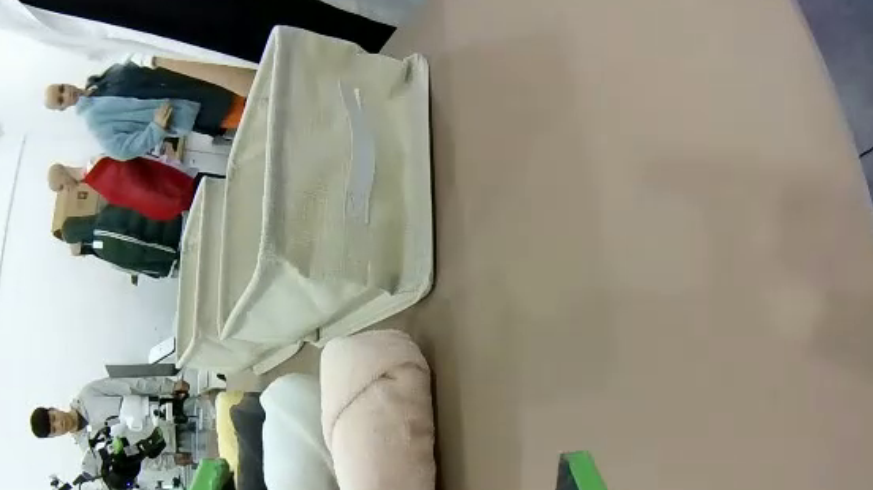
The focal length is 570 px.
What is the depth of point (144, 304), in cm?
442.8
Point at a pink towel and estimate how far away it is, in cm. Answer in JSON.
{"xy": [375, 373], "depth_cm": 37.8}
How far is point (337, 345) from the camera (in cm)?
40.3
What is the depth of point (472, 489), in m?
0.368
